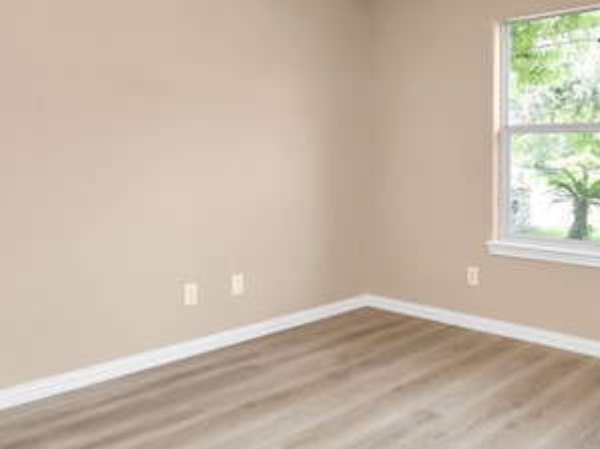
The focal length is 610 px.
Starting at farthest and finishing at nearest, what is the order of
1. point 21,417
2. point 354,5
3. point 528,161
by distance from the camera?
1. point 354,5
2. point 528,161
3. point 21,417

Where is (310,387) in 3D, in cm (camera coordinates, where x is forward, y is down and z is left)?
(331, 83, -8)

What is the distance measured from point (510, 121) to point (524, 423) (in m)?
2.09

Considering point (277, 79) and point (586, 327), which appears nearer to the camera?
point (586, 327)

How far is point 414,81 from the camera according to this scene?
4.42 metres

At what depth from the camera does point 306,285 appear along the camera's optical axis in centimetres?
453

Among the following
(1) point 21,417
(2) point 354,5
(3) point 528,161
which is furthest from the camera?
(2) point 354,5

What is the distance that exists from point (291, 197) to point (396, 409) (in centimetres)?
186

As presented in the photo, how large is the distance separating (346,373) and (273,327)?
0.97 meters

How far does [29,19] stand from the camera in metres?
3.24

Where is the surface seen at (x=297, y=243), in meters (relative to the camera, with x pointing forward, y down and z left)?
(4.45, 0.12, -0.01)

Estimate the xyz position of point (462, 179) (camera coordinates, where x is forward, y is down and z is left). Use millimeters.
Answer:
(4158, -314, -1146)

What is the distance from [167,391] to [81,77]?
168cm

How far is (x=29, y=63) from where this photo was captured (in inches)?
129

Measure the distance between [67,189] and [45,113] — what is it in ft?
1.30

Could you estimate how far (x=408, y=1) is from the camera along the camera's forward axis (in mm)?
4393

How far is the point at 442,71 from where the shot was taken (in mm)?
4203

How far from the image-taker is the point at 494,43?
386cm

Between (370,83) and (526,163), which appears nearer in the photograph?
(526,163)

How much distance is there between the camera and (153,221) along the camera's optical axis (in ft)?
12.3

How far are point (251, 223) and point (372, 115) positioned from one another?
4.43 feet

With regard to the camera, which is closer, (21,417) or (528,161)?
(21,417)

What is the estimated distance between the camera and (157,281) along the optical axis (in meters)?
3.81
